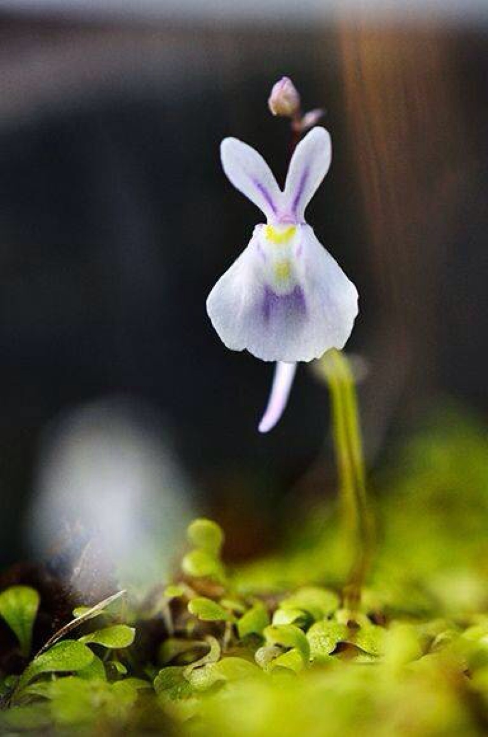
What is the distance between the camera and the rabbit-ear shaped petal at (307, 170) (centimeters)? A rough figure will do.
7 centimetres
